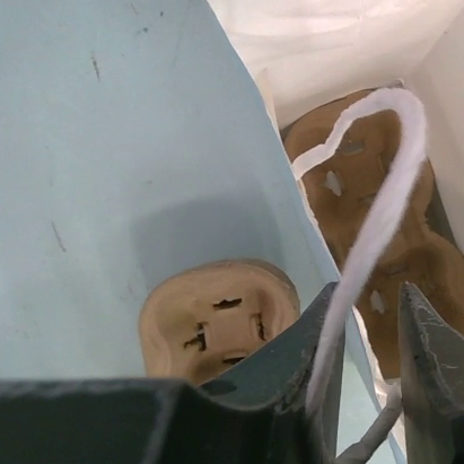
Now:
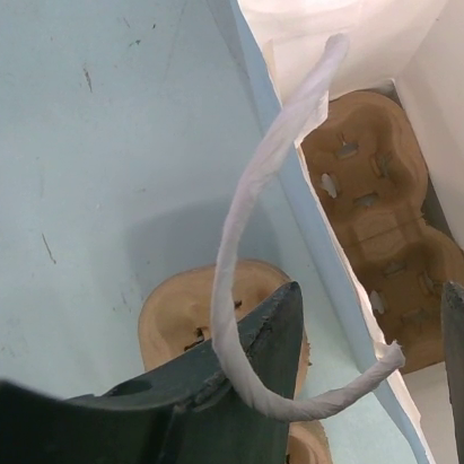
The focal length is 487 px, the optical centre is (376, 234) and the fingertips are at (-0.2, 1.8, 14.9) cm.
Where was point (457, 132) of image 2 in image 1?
[463, 144]
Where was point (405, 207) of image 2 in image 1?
[410, 211]
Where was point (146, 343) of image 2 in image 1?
[146, 341]
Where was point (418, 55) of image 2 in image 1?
[426, 62]
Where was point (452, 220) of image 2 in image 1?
[456, 227]
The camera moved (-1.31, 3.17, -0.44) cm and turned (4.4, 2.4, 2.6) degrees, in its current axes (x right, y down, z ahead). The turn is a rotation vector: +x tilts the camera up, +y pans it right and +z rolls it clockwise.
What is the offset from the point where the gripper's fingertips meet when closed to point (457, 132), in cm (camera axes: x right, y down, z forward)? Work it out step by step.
Match in image 1: (463, 144)
Lens distortion: small
With the camera's turn undone = (463, 144) rotated by (-4.4, -2.4, -2.6) degrees = (438, 179)
Disparity in y = 179 - 132 = 47 px
Pixels from centre = 179 - 234 = -55 px
Depth = (focal length * move down - pixels from centre * move ahead) / disparity = (487 * 3.17 - (-55) * (-0.44)) / 47 = (1543.79 - 24.2) / 47 = 1519.59 / 47 = 32.3 cm
Right of the camera = (x - centre x) * depth / focal length = (457 - 376) * 32.3 / 487 = 5.4 cm
Down from the camera = (y - centre y) * depth / focal length = (132 - 234) * 32.3 / 487 = -6.8 cm
From the fingertips = (right, down, depth) - fingertips = (5.4, -6.8, 32.3) - (-0.2, 1.8, 14.9) = (5.6, -8.6, 17.4) cm
Would the fingertips close on that exact spot? no
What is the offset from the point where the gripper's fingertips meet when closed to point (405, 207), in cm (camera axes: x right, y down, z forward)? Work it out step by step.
Match in image 1: (410, 211)
Lens distortion: small
With the camera's turn undone = (410, 211) rotated by (-4.4, -2.4, -2.6) degrees = (389, 247)
Disparity in y = 247 - 207 = 40 px
Pixels from centre = 247 - 234 = 13 px
Depth = (focal length * move down - pixels from centre * move ahead) / disparity = (487 * 3.17 - 13 * (-0.44)) / 40 = (1543.79 - (-5.72)) / 40 = 1549.51 / 40 = 38.7 cm
Right of the camera = (x - centre x) * depth / focal length = (405 - 376) * 38.7 / 487 = 2.3 cm
Down from the camera = (y - centre y) * depth / focal length = (207 - 234) * 38.7 / 487 = -2.1 cm
From the fingertips = (right, down, depth) - fingertips = (2.3, -2.1, 38.7) - (-0.2, 1.8, 14.9) = (2.5, -3.9, 23.8) cm
Would the fingertips close on that exact spot? no
